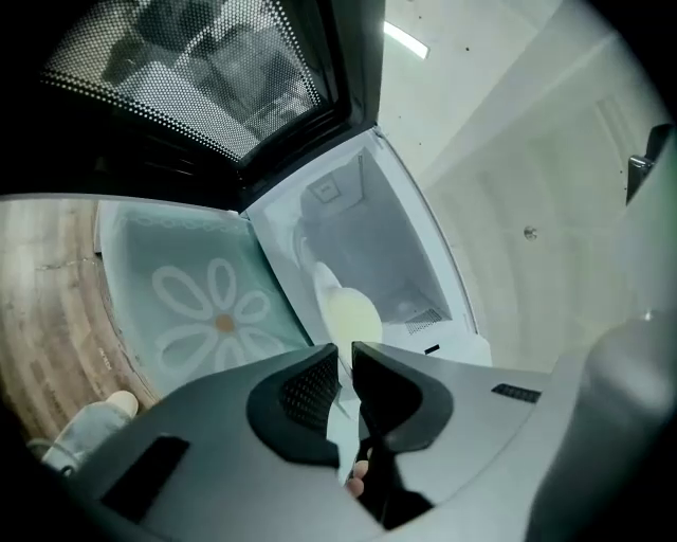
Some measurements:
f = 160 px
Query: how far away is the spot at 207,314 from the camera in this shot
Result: 12.9 centimetres
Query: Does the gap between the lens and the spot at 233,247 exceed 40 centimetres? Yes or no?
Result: no
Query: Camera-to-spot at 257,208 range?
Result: 22.1 centimetres
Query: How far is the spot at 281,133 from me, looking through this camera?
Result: 13.7 centimetres
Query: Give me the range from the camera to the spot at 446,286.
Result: 19.2 centimetres
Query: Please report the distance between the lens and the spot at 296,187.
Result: 21.5 centimetres
